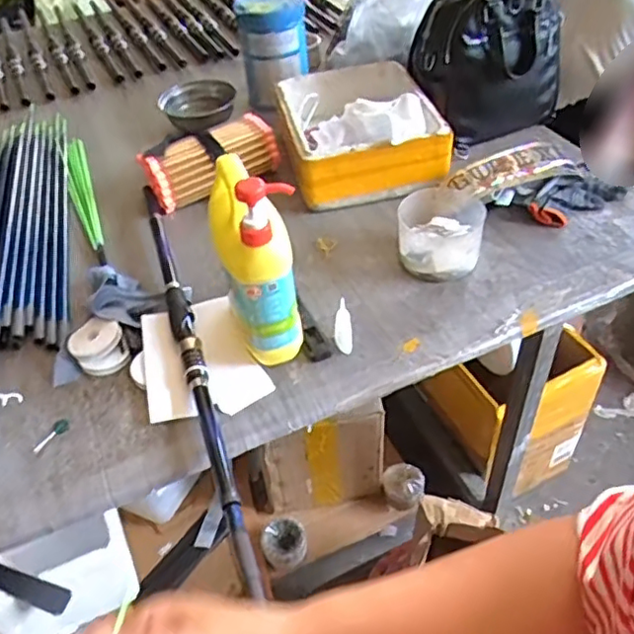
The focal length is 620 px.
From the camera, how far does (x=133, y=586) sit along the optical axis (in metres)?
1.09

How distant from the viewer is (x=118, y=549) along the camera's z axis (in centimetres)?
109.8

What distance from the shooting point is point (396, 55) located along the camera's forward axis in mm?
1280

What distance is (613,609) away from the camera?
0.30 meters

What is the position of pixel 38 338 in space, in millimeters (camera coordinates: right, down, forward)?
(-367, 28, 815)

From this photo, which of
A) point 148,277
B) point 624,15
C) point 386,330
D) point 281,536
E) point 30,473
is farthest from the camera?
point 281,536

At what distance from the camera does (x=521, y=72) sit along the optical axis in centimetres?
107.6

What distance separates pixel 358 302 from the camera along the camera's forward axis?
2.717ft

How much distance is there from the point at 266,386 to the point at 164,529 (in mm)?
756

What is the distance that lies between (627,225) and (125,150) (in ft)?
2.86

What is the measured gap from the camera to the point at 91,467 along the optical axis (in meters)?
0.68

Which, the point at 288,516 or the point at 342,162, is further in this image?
the point at 288,516

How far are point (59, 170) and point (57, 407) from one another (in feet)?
1.83

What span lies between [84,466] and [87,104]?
3.076 feet

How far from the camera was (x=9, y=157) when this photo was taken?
1159 millimetres

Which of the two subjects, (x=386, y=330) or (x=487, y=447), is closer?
(x=386, y=330)

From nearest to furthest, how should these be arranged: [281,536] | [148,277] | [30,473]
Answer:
[30,473], [148,277], [281,536]

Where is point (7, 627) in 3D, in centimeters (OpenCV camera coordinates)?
(-46.8, 46.9, 93.7)

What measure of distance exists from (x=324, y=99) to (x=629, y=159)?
0.79 metres

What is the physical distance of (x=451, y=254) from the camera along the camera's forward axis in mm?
843

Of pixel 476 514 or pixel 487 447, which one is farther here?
pixel 487 447

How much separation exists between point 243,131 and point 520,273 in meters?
0.52

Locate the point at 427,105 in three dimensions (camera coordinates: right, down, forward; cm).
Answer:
(18.0, -34.7, 101.5)
